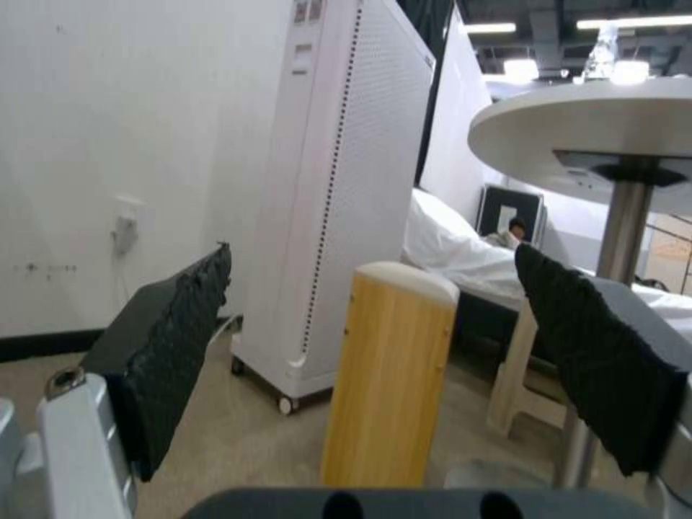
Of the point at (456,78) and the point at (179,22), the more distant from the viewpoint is the point at (456,78).
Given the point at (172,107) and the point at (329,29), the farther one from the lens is the point at (172,107).
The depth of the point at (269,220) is 44.7 in.
